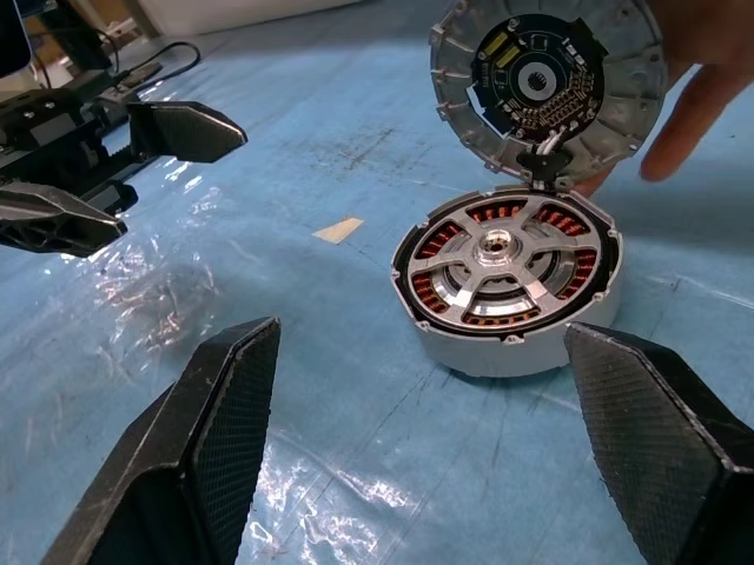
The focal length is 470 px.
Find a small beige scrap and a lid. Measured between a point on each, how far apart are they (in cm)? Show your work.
Small beige scrap: at (333, 234), depth: about 29.9 cm
Lid: at (550, 87), depth: about 17.8 cm
Gap across the image: about 10.3 cm
Depth gap = 29.9 - 17.8 = 12.1 cm
Straight-line distance = sqrt(gap across the image^2 + depth gap^2) = sqrt(10.3^2 + 12.1^2) = 15.9 cm
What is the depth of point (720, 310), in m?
0.17
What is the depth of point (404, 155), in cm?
34.1
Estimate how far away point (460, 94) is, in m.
0.19
